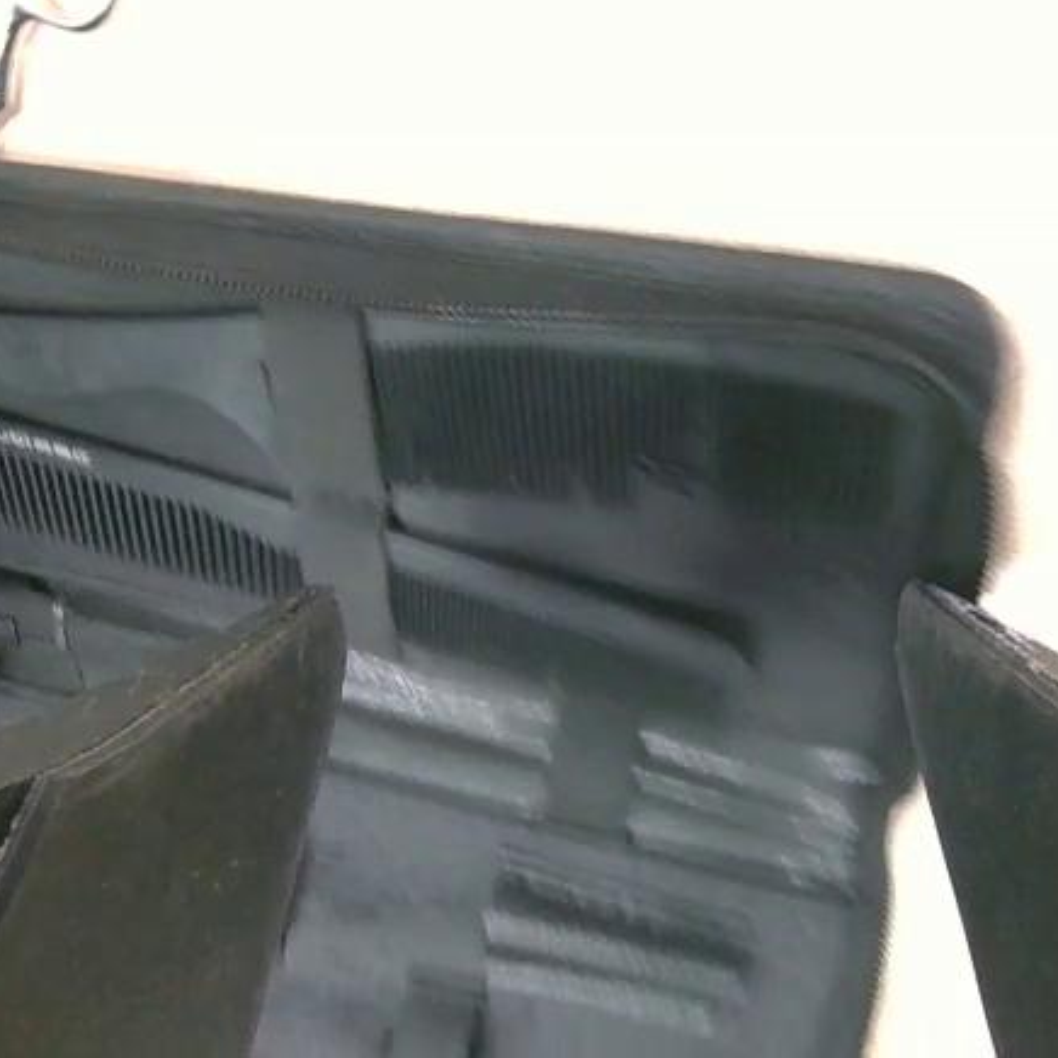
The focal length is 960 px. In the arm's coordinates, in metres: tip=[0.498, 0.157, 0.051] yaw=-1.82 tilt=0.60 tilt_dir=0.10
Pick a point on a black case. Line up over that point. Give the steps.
Black case: pixel (619, 488)
Where the gripper would land: (638, 567)
Error right in the picture ≈ -0.003 m
Error up in the picture ≈ 0.015 m
Picture right, in the arm's axes = (cos(yaw), sin(yaw)) = (cos(-1.82), sin(-1.82)) = (-0.247, -0.969)
Picture up, in the arm's axes = (-sin(yaw), cos(yaw)) = (0.969, -0.247)
Move = error right × picture right + error up × picture up = -0.003 × (-0.247, -0.969) + 0.015 × (0.969, -0.247) = (0.015, -0.001) m
Goal = tip + move = (0.498, 0.157) + (0.015, -0.001) = (0.513, 0.156) m
Distance to move = √(0.015² + (-0.001)²) = 0.015 m
Lined up already (within 0.02 m)? 0.015 < 0.02, so yes
